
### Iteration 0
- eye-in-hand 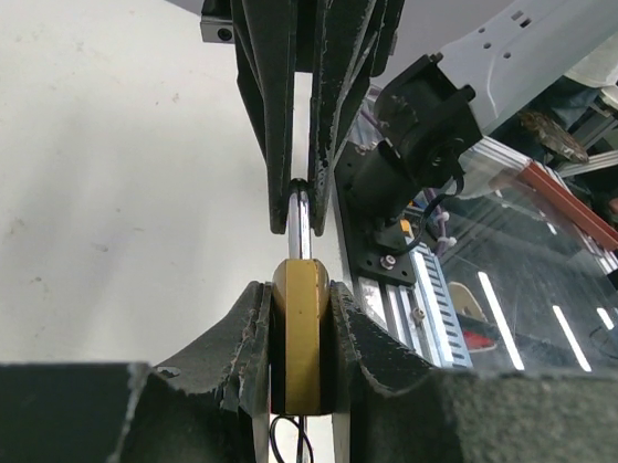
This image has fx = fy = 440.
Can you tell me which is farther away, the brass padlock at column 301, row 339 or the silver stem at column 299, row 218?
The silver stem.
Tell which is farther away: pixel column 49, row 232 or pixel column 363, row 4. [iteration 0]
Pixel column 49, row 232.

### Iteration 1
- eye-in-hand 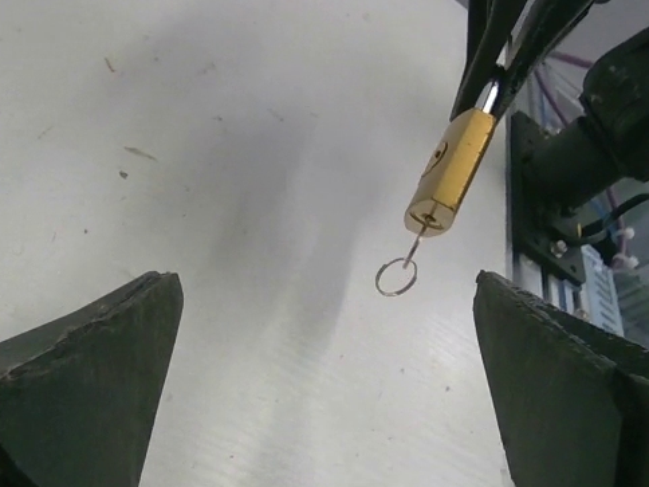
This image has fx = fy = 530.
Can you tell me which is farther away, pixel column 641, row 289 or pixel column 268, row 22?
Pixel column 641, row 289.
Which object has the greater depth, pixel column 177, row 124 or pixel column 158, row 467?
Pixel column 177, row 124.
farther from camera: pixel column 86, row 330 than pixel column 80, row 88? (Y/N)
N.
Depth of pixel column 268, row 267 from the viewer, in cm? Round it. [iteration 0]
About 33 centimetres.

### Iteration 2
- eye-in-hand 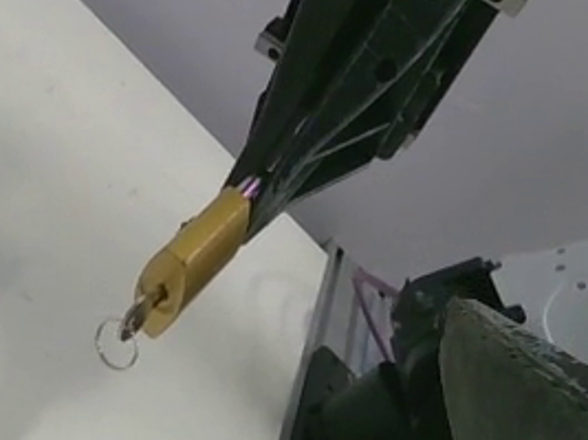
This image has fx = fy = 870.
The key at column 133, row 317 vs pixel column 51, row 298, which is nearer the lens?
The key at column 133, row 317.

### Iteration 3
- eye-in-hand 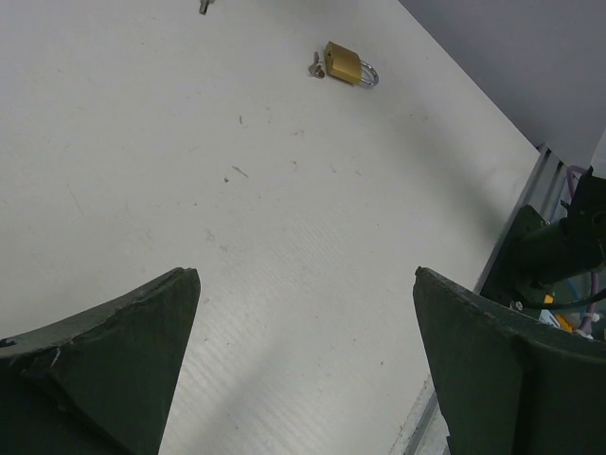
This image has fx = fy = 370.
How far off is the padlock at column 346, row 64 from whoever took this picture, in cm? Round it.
About 43 centimetres.

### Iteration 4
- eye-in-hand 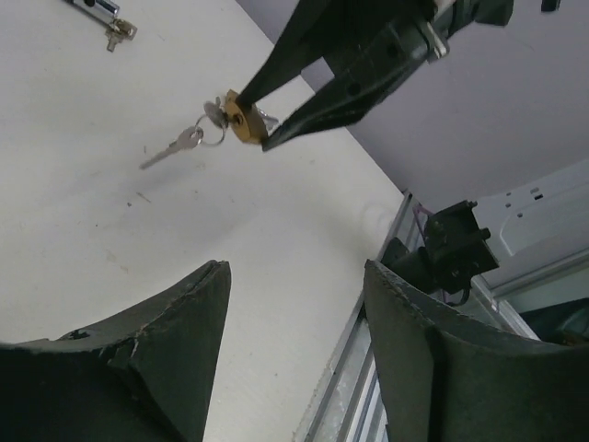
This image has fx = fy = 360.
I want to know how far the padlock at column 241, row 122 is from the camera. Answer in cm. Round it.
About 24 centimetres.
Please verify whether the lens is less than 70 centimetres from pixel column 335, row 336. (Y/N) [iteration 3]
Y.
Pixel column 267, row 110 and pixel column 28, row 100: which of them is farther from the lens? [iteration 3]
Pixel column 267, row 110.
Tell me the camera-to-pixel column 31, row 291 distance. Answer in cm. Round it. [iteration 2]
About 43 centimetres.
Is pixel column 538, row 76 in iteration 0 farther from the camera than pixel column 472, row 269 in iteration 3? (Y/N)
N.
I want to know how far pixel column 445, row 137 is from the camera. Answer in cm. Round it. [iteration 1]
About 20 centimetres.
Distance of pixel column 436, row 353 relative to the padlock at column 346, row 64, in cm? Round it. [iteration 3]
About 38 centimetres.
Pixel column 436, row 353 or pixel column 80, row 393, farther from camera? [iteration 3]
Pixel column 436, row 353.
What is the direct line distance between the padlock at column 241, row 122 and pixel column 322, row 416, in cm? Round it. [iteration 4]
About 26 centimetres.
